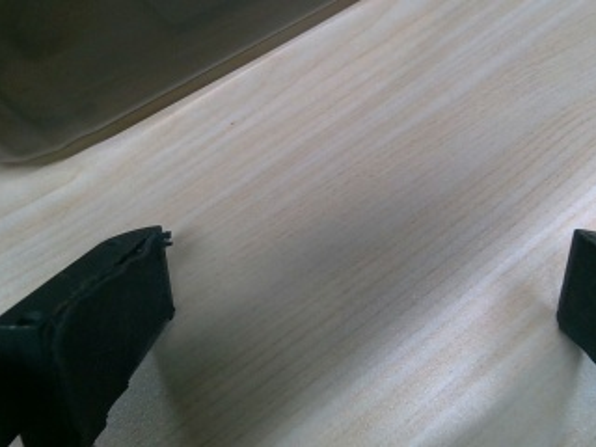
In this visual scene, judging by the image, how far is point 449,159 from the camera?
0.116 metres

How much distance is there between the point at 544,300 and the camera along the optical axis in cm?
9.7

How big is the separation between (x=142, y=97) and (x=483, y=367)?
4.87 inches

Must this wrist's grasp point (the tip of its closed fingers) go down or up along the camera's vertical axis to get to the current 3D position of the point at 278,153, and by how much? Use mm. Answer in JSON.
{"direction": "up", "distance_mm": 28}

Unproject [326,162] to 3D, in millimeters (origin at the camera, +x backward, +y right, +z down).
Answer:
(-117, 9, -18)

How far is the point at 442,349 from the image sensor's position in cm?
9.4

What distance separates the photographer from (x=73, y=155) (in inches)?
4.84

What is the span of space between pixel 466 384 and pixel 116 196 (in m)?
0.103

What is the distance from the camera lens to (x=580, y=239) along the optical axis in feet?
0.247

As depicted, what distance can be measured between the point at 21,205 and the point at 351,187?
91 mm

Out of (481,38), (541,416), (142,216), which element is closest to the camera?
(541,416)

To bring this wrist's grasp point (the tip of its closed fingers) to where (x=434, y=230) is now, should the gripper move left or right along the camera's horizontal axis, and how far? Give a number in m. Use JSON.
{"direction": "right", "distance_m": 0.019}

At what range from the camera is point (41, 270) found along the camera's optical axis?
4.24 inches

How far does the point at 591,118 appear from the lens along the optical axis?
0.120m

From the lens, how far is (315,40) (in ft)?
0.457

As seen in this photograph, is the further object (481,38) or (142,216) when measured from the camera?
(481,38)

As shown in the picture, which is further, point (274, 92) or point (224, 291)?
point (274, 92)

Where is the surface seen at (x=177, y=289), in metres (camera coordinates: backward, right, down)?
(-0.104, -0.030, 0.017)

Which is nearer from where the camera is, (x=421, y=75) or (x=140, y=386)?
(x=140, y=386)

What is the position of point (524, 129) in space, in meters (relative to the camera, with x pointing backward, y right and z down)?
(-0.119, 0.070, -0.029)

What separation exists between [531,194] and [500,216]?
0.50 inches

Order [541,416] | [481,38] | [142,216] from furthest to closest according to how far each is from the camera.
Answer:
1. [481,38]
2. [142,216]
3. [541,416]

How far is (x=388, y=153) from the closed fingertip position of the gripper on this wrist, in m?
0.030

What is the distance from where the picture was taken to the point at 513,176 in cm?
11.3

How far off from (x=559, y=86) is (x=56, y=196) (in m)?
0.158

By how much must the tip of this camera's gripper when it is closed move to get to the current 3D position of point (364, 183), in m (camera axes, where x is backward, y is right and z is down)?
(-0.002, 0.001, -0.019)

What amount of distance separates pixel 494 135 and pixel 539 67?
0.115 ft
